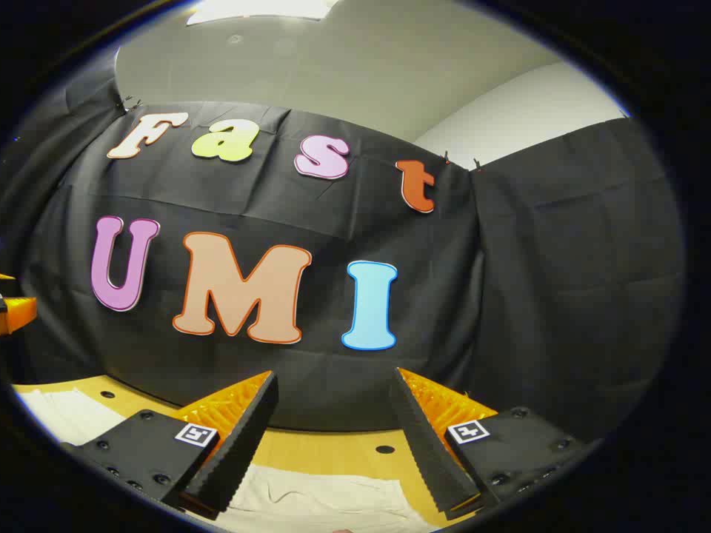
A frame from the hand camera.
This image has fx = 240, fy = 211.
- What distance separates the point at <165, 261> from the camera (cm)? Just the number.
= 51.0
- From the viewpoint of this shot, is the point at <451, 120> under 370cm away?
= Yes.
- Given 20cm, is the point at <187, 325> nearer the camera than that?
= No.
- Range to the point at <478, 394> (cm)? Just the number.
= 73.8
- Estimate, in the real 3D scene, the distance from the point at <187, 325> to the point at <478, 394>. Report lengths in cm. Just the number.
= 107.4
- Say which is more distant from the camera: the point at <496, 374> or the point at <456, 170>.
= point at <456, 170>
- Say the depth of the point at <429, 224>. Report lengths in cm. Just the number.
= 86.4
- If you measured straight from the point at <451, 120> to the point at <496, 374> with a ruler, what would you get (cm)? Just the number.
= 211.9
